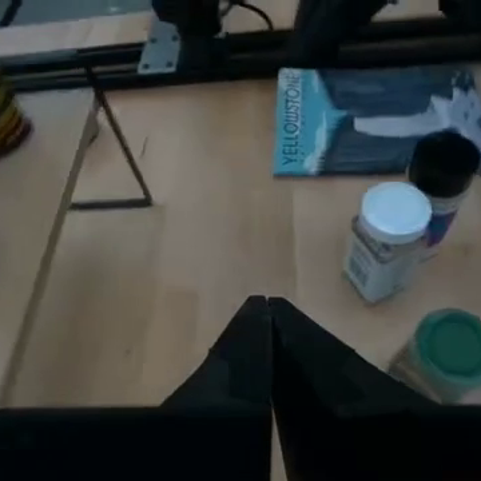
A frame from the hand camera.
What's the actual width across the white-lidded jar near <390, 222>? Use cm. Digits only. 5.0
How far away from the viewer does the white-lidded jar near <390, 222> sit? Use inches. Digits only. 11.2
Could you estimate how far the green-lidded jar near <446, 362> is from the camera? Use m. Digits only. 0.231
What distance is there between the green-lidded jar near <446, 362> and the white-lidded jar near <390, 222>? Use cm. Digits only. 9.6
